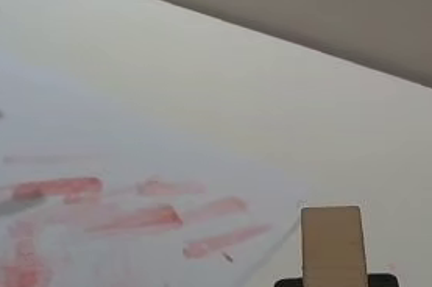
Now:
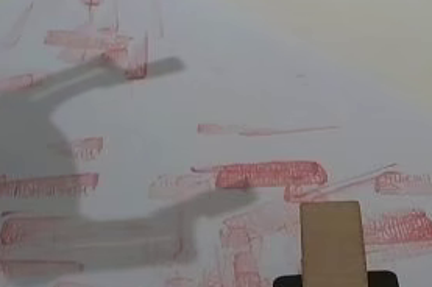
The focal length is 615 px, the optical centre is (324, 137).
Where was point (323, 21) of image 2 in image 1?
[122, 79]
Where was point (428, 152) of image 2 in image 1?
[184, 165]
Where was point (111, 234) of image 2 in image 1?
out of view
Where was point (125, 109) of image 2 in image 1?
out of view
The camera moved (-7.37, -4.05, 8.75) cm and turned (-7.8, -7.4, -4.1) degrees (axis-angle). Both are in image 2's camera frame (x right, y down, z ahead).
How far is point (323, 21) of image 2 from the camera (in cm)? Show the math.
Same point in image 1: (122, 79)
Lens distortion: small
With the camera's turn undone = (122, 79) rotated by (7.8, 7.4, 4.1) degrees = (211, -15)
Parallax in x = 211 − 323 = -112 px
Pixels from centre = 211 − 324 = -113 px
Depth = (focal length × move right − pixels from centre × move ahead) ÷ parallax = (615 × (-7.37) − (-113) × 8.75) ÷ (-112) = (-4532.55 − (-988.75)) ÷ (-112) = -3543.8 ÷ (-112) = 31.6 cm
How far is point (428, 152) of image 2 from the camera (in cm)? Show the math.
Same point in image 1: (184, 165)
Lens distortion: small
With the camera's turn undone = (184, 165) rotated by (7.8, 7.4, 4.1) degrees = (267, 74)
Parallax in x = 267 − 428 = -161 px
Pixels from centre = 267 − 324 = -57 px
Depth = (focal length × move right − pixels from centre × move ahead) ÷ parallax = (615 × (-7.37) − (-57) × 8.75) ÷ (-161) = (-4532.55 − (-498.75)) ÷ (-161) = -4033.8 ÷ (-161) = 25.1 cm
